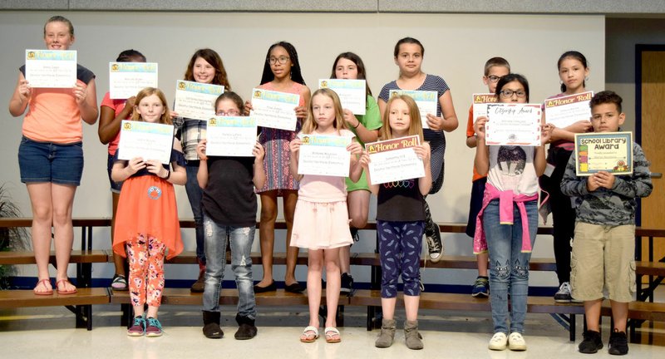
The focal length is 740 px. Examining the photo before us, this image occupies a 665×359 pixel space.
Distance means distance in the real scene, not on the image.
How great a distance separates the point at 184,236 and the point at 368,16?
8.67ft

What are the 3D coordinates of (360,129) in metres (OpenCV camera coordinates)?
(0.18, -0.33, 4.77)

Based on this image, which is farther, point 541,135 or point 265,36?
point 265,36

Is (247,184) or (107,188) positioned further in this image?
(107,188)

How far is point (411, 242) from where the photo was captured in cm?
436

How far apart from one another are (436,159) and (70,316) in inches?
115

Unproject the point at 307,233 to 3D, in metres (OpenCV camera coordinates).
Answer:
(-0.15, 0.33, 4.42)

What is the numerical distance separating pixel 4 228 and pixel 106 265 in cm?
95

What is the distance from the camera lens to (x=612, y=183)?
4145 mm

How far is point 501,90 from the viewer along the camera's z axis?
4430mm

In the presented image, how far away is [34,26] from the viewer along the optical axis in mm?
6770

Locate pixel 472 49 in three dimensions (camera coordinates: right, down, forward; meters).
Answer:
(1.25, -1.16, 6.60)

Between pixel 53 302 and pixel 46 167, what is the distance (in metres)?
0.85

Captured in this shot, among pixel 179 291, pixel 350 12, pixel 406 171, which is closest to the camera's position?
pixel 406 171

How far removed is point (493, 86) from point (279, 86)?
57.4 inches

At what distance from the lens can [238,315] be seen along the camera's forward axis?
15.4ft

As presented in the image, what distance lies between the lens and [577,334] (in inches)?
197

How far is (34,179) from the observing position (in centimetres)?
458

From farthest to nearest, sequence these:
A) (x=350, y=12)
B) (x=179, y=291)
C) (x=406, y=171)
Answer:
(x=350, y=12)
(x=179, y=291)
(x=406, y=171)

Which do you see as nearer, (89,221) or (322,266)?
(322,266)

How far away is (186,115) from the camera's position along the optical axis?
4.77m

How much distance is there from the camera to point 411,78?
496cm

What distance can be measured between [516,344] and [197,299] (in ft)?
6.72
